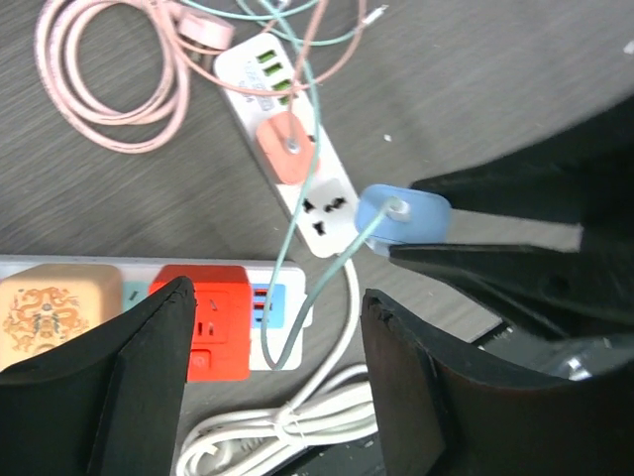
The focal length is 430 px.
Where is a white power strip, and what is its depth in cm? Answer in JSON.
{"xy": [242, 63], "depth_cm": 28.9}
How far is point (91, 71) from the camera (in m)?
0.30
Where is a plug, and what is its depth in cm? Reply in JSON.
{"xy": [288, 154], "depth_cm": 25.8}
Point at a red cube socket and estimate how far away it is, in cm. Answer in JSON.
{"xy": [218, 362], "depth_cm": 25.1}
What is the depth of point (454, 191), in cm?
19.1
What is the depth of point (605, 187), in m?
0.15
